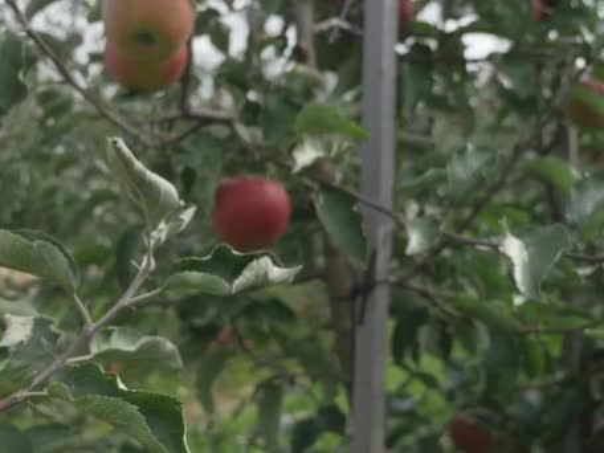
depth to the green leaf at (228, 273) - 39.1 inches
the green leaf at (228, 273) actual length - 3.3 inches
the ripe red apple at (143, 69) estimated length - 2.8 inches
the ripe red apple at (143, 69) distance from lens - 54.9 inches
